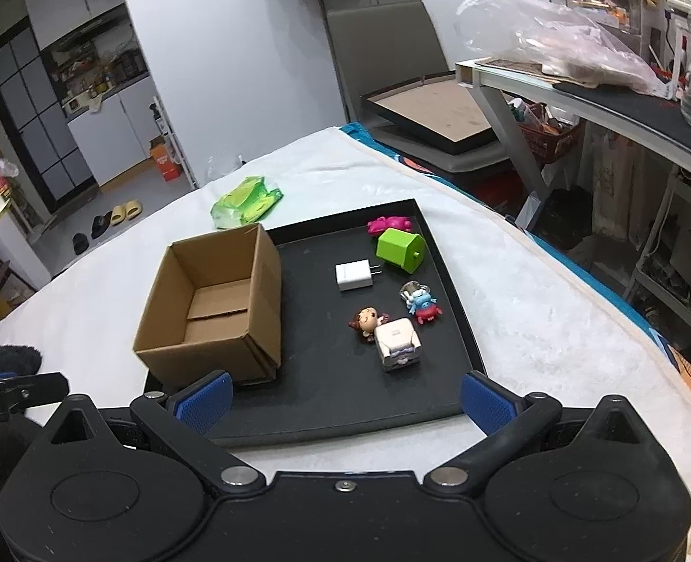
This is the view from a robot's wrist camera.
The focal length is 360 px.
the spot at pixel [251, 88] camera range:
1508 mm
closer to camera (the spot at pixel [357, 59] vs the spot at pixel [306, 28]):
The spot at pixel [357, 59]
the spot at pixel [466, 262] range from camera:
467 mm
sensor-to-spot at pixel [369, 219] distance:
554 mm
the spot at pixel [270, 127] depth (from camera):
1672 mm
the spot at pixel [307, 347] z-depth:
424 mm
